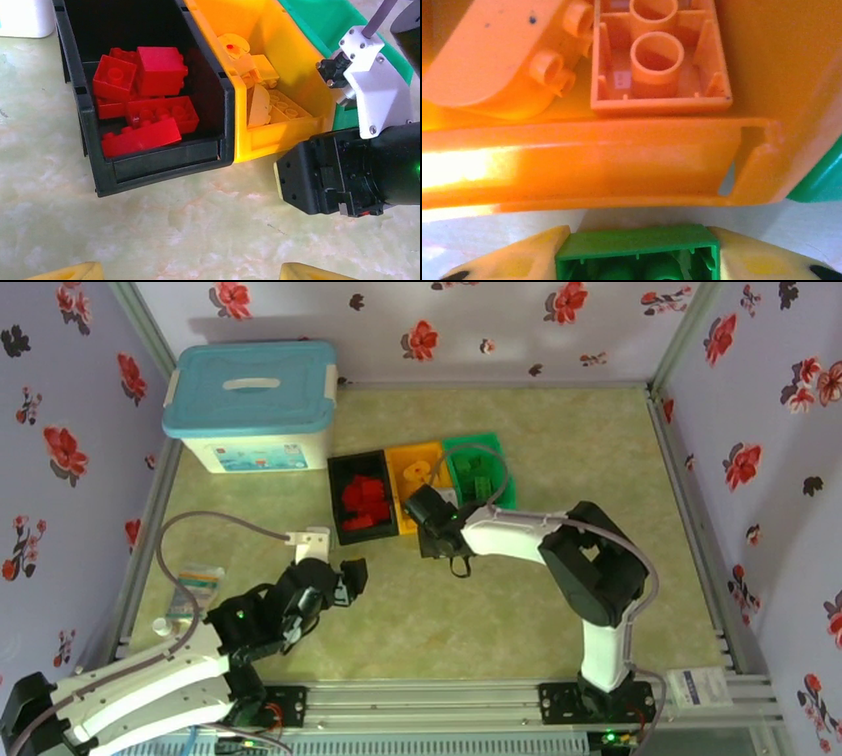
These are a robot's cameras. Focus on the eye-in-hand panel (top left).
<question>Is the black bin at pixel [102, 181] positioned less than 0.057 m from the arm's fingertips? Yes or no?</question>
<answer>no</answer>
